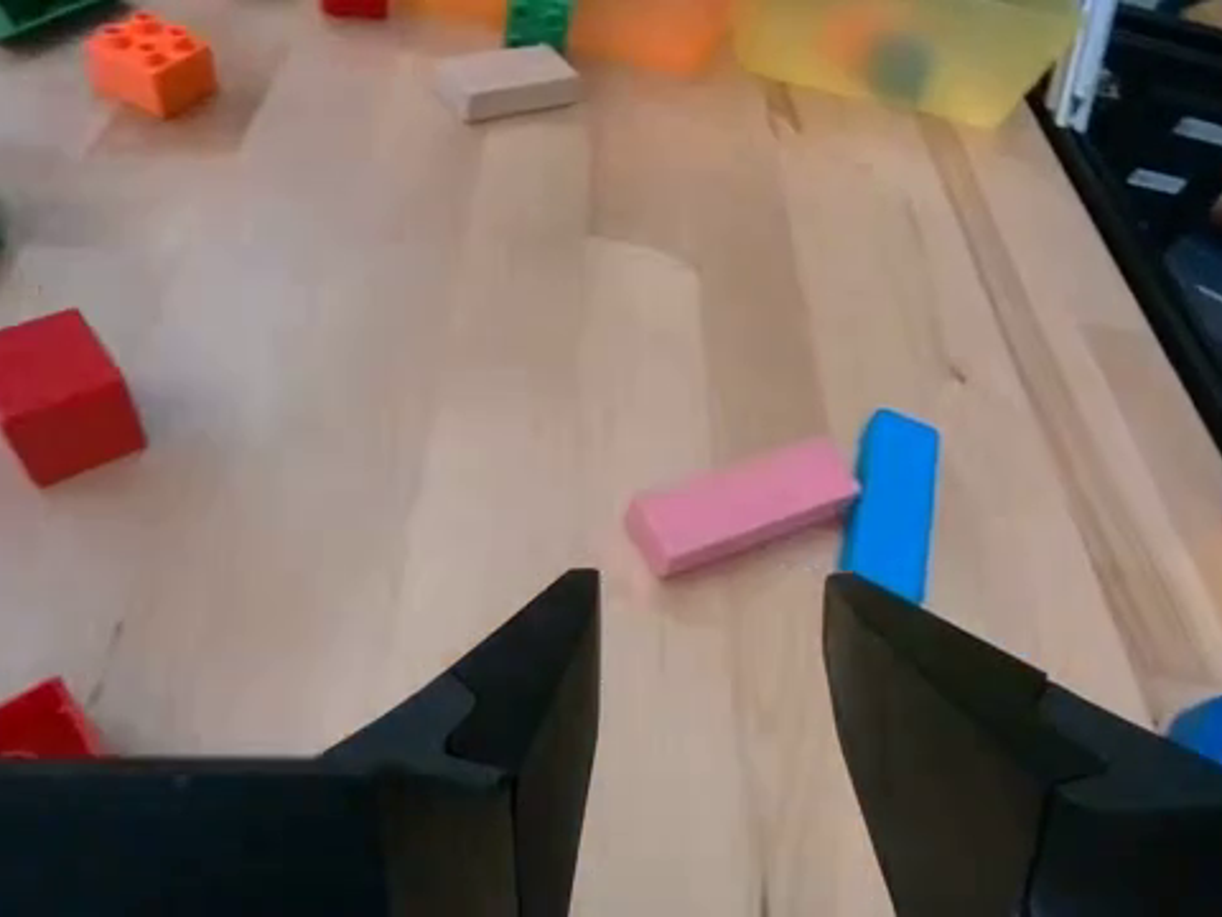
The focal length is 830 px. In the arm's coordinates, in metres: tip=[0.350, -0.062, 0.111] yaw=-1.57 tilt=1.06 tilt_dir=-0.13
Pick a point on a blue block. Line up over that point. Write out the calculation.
Blue block: at (889, 505)
Spot straight below the gripper: (550, 851)
Gap right in the picture: about 0.101 m
Gap up in the picture: about 0.106 m
Picture right, in the arm's axes = (cos(yaw), sin(yaw)) = (cos(-1.57), sin(-1.57)) = (0.001, -1.000)
Picture up, in the arm's axes = (-sin(yaw), cos(yaw)) = (1.000, 0.001)
Move = gap right * picture right + gap up * picture up = 0.101 * (0.001, -1.000) + 0.106 * (1.000, 0.001) = (0.106, -0.101) m
Goal = tip + move = (0.350, -0.062) + (0.106, -0.101) = (0.456, -0.163) m
Length of the move = sqrt(0.106^2 + (-0.101)^2) = 0.146 m
Lined up before the move (within 0.02 m)? 0.146 >= 0.02, so no
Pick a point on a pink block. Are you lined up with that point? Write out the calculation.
Pink block: at (742, 500)
Spot straight below the gripper: (550, 851)
Gap right in the picture: about 0.051 m
Gap up in the picture: about 0.101 m
Picture right, in the arm's axes = (cos(yaw), sin(yaw)) = (cos(-1.57), sin(-1.57)) = (0.001, -1.000)
Picture up, in the arm's axes = (-sin(yaw), cos(yaw)) = (1.000, 0.001)
Move = gap right * picture right + gap up * picture up = 0.051 * (0.001, -1.000) + 0.101 * (1.000, 0.001) = (0.101, -0.051) m
Goal = tip + move = (0.350, -0.062) + (0.101, -0.051) = (0.451, -0.113) m
Length of the move = sqrt(0.101^2 + (-0.051)^2) = 0.113 m
Lined up (within 0.02 m)? 0.113 >= 0.02, so no
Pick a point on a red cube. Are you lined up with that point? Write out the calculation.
Red cube: at (49, 396)
Spot straight below the gripper: (550, 851)
Gap right in the picture: about -0.139 m
Gap up in the picture: about 0.089 m
Picture right, in the arm's axes = (cos(yaw), sin(yaw)) = (cos(-1.57), sin(-1.57)) = (0.001, -1.000)
Picture up, in the arm's axes = (-sin(yaw), cos(yaw)) = (1.000, 0.001)
Move = gap right * picture right + gap up * picture up = -0.139 * (0.001, -1.000) + 0.089 * (1.000, 0.001) = (0.089, 0.139) m
Goal = tip + move = (0.350, -0.062) + (0.089, 0.139) = (0.439, 0.077) m
Length of the move = sqrt(0.089^2 + 0.139^2) = 0.165 m
Lined up (within 0.02 m)? 0.165 >= 0.02, so no
